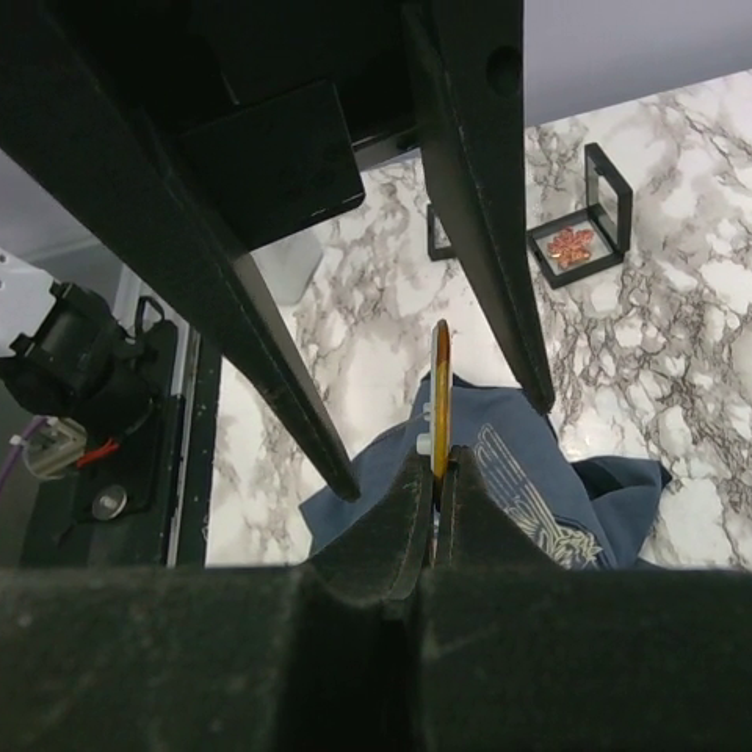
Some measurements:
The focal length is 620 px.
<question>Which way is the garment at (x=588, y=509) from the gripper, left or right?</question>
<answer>right</answer>
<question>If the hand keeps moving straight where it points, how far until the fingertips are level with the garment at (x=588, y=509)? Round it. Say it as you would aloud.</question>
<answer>three inches</answer>
